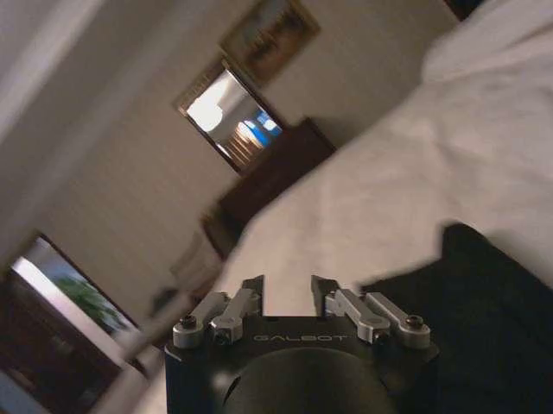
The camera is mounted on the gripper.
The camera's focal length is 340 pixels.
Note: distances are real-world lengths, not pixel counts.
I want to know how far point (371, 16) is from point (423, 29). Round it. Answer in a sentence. Measured in 3D, the distance from point (371, 16) to point (423, 29) is 0.5 m.
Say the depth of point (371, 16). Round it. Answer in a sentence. Point (371, 16) has a depth from the camera of 2.9 m.
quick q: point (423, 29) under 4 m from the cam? yep
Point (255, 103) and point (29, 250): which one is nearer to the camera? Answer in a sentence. Of point (255, 103) and point (29, 250), the shallower in depth is point (255, 103).
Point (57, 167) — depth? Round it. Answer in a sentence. In this image, the depth of point (57, 167) is roughly 3.5 m.
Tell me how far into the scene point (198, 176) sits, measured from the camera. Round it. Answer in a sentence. The range from the camera to point (198, 176) is 3.4 m.
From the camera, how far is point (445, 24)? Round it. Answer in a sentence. Relative to the camera, point (445, 24) sits at a depth of 2.8 m.
